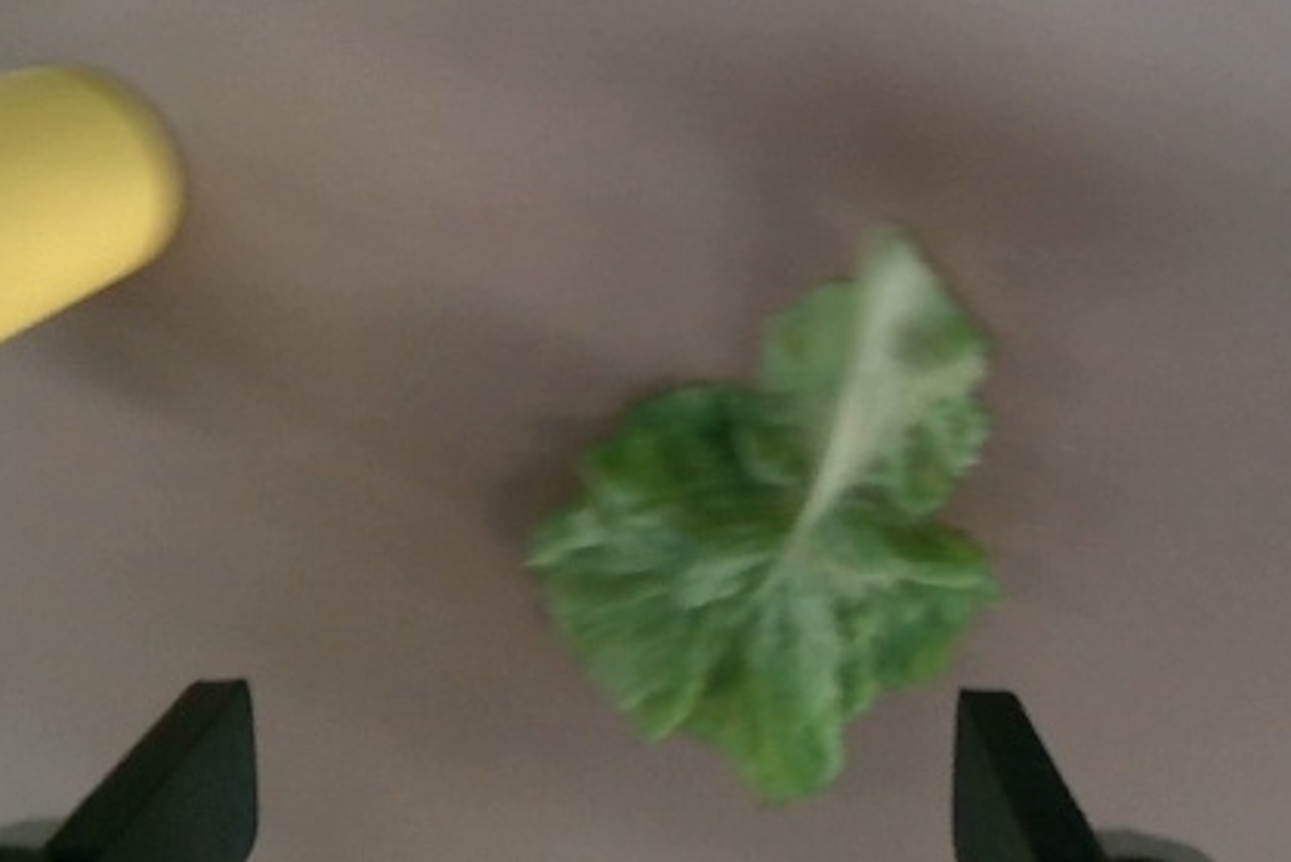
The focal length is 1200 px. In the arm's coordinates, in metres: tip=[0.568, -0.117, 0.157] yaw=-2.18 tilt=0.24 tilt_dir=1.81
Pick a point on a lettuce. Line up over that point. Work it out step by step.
Lettuce: pixel (779, 539)
Spot straight below the gripper: (742, 329)
Error right in the picture: about 0.011 m
Error up in the picture: about -0.053 m
Picture right, in the arm's axes = (cos(yaw), sin(yaw)) = (cos(-2.18), sin(-2.18)) = (-0.572, -0.820)
Picture up, in the arm's axes = (-sin(yaw), cos(yaw)) = (0.820, -0.572)
Move = error right * picture right + error up * picture up = 0.011 * (-0.572, -0.820) + (-0.053) * (0.820, -0.572) = (-0.050, 0.021) m
Target = tip + move = (0.568, -0.117) + (-0.050, 0.021) = (0.518, -0.096) m
Distance to move = sqrt((-0.050)^2 + 0.021^2) = 0.054 m
Lined up already (within 0.02 m)? 0.054 >= 0.02, so no
